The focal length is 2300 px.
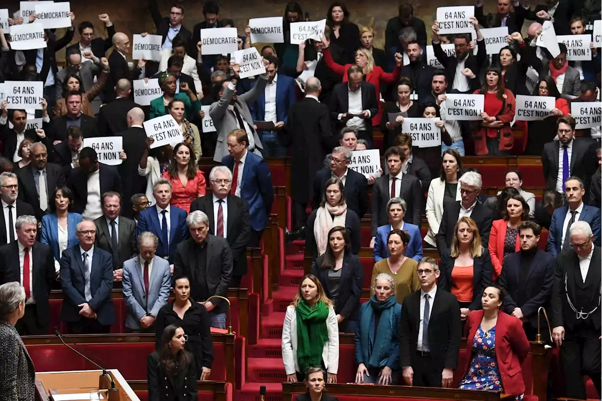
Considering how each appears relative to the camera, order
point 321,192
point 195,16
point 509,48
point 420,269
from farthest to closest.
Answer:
point 195,16 > point 509,48 > point 321,192 > point 420,269

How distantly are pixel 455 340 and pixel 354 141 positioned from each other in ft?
14.4

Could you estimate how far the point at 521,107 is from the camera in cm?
1998

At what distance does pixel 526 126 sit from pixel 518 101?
0.97 metres

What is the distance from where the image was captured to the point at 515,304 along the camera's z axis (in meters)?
15.9

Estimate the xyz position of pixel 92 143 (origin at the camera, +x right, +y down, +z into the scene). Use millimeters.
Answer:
(-1735, -473, 19094)

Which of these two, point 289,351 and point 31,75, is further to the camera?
point 31,75

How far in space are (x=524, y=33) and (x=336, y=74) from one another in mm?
5044

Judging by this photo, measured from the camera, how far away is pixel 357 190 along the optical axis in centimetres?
1811

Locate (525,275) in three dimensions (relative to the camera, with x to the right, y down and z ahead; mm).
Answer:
(1555, 519, 15922)

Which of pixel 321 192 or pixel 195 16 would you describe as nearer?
pixel 321 192

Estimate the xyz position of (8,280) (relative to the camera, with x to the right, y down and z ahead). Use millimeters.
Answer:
(-2048, 563, 16078)

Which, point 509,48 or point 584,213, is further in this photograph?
point 509,48

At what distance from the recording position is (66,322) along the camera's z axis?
1664 centimetres

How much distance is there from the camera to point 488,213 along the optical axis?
16.8 m

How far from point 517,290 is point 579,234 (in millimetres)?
717

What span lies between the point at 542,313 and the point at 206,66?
27.2 ft

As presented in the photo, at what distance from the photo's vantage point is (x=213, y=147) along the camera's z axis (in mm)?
21562

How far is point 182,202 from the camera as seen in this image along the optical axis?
18109 millimetres

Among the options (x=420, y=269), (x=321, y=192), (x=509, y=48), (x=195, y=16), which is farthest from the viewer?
(x=195, y=16)

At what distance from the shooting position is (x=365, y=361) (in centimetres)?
1520

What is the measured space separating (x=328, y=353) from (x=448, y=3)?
40.8 feet

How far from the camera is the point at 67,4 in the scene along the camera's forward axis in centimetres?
2350
